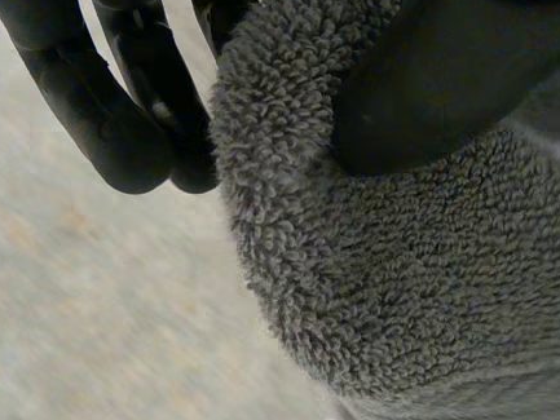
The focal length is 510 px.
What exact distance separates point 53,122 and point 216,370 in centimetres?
35.8

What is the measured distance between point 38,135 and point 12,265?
15.5cm

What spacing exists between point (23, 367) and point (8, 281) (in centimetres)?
10.0

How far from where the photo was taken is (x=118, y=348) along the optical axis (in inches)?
23.71

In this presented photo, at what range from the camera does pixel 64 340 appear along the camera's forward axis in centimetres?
59.0

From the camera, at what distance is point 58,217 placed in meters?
0.59

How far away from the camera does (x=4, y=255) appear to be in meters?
0.58

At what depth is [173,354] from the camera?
61.6 centimetres

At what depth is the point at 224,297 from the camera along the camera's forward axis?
63.3 cm

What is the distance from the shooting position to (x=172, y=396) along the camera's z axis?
2.011ft

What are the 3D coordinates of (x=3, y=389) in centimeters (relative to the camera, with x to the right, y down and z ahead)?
(-31.3, 20.3, 57.4)

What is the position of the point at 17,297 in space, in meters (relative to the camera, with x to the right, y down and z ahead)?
(-0.302, 0.101, 0.582)

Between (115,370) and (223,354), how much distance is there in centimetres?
12.7

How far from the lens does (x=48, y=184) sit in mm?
595

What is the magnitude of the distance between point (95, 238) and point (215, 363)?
0.21 metres

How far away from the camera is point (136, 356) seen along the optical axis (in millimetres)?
606

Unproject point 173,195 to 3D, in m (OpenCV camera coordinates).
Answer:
(-0.131, -0.018, 0.627)

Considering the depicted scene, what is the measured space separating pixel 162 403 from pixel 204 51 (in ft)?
1.44
